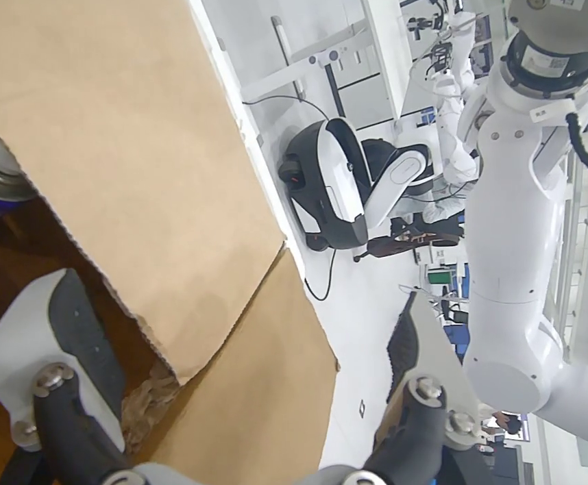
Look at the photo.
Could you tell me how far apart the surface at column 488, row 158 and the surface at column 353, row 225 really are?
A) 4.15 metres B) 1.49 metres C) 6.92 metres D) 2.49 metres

B)

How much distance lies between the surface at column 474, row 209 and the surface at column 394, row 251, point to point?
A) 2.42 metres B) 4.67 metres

A)

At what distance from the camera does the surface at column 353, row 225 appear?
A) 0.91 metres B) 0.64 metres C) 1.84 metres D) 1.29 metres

C)

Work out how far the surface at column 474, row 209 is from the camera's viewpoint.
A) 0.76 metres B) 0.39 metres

B)

